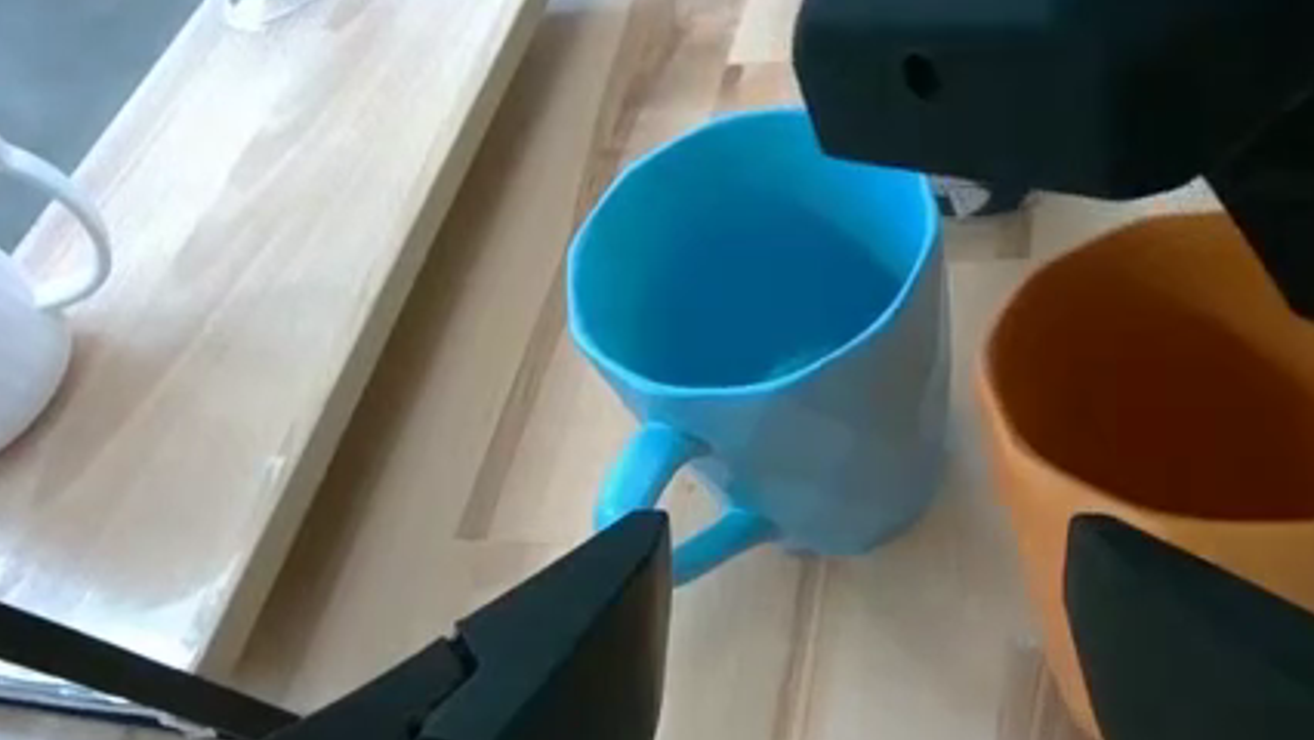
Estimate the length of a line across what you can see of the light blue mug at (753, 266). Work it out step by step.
Real size ≈ 11.5 cm
Edges: (734, 112), (788, 547)
Size in pixels = sqrt((788 - 734)^2 + (547 - 112)^2) = 438 px
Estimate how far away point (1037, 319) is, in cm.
19.1
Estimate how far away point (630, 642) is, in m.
0.09
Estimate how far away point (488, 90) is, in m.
0.39
